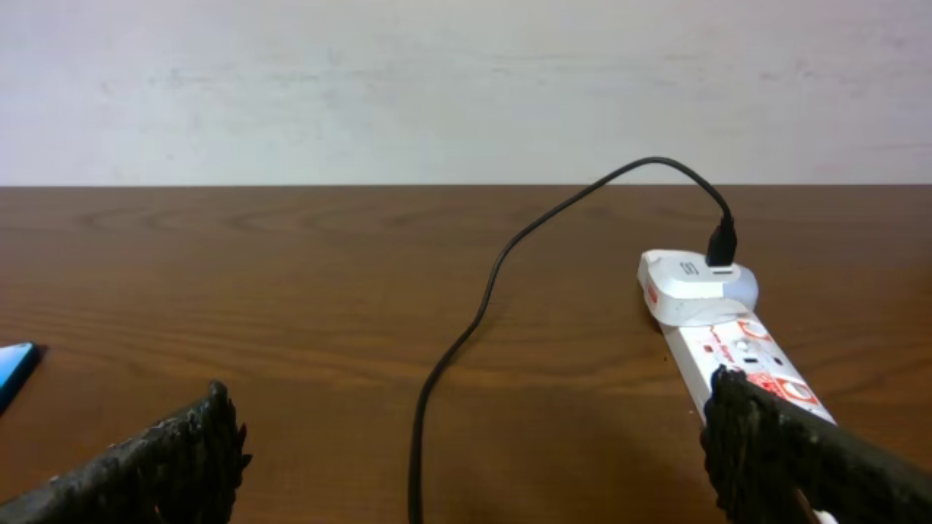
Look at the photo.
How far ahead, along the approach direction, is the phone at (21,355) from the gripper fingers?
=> 21.7 centimeters
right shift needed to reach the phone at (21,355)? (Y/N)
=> N
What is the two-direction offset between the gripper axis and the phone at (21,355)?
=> left by 33.3 centimeters, then down by 14.1 centimeters
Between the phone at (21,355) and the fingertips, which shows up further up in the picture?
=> the phone at (21,355)
